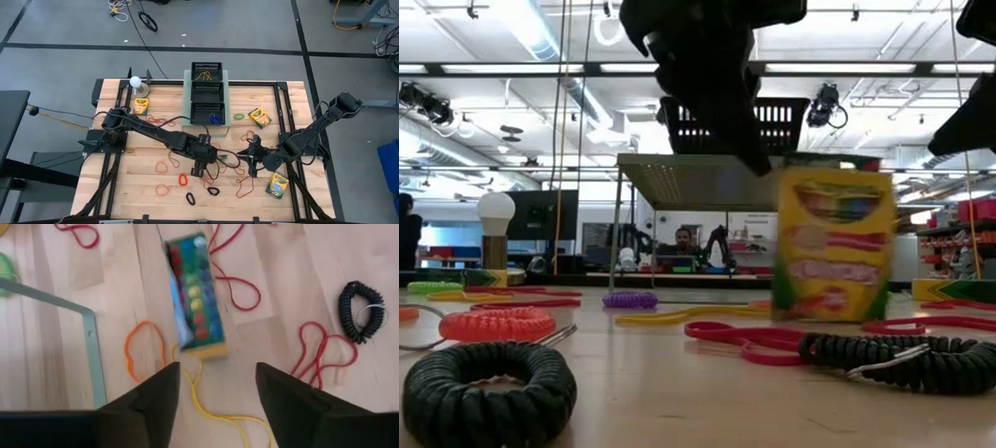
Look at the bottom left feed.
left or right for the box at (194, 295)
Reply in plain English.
The box at (194, 295) is positioned to the gripper's left.

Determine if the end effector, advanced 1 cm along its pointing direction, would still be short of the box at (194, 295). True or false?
true

